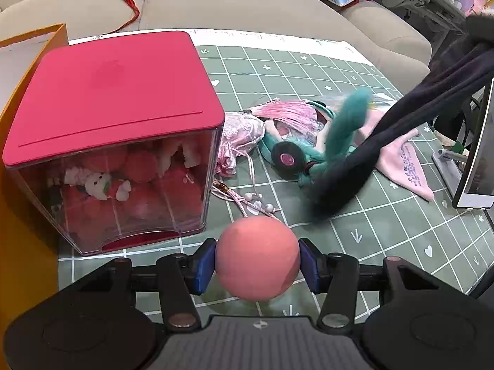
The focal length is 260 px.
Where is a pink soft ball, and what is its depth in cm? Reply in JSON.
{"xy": [257, 251], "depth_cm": 11.6}
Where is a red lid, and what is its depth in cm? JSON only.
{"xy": [96, 93], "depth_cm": 11.0}
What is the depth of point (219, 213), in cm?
22.0
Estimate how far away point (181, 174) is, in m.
0.15
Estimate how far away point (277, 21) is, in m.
0.55
